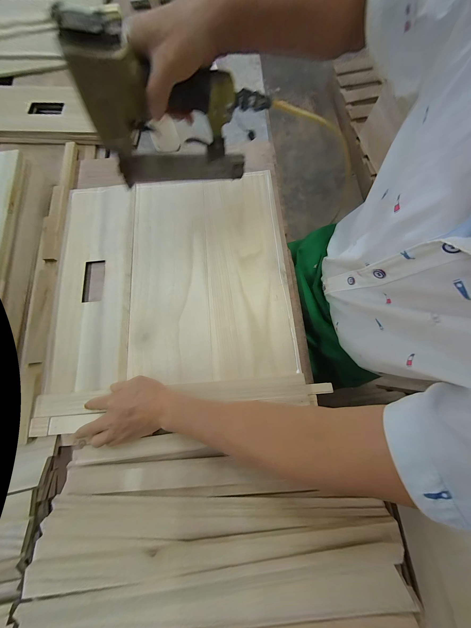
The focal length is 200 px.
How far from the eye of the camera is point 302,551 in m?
0.22

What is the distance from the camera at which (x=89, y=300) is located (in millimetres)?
398

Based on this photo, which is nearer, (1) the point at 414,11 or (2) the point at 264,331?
(1) the point at 414,11

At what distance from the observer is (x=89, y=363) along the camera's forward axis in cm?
36.2

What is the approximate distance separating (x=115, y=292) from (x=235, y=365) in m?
0.28

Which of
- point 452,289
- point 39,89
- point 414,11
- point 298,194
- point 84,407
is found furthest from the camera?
point 298,194

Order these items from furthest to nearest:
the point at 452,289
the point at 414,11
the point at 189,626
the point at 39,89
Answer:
the point at 39,89 → the point at 189,626 → the point at 414,11 → the point at 452,289

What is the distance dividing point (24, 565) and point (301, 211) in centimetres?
153.2

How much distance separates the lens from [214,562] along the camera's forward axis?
0.733 feet

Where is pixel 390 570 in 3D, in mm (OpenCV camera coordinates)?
(161, 266, 207)

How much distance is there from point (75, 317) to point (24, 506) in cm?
28.3

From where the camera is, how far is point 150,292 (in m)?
0.39

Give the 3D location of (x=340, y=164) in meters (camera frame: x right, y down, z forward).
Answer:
(0.648, -0.922, 1.236)

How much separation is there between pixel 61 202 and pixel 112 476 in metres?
0.54

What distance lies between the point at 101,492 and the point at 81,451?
0.285 feet

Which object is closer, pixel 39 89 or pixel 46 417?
pixel 46 417

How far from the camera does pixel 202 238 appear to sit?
0.41m

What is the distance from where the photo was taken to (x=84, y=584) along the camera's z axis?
0.22m

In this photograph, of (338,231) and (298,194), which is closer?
(338,231)

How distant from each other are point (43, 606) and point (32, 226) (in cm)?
57.1

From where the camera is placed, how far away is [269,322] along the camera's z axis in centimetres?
37.2

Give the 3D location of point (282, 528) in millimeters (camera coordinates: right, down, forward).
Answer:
(55, 251, 233)

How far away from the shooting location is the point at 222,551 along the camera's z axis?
0.744 ft
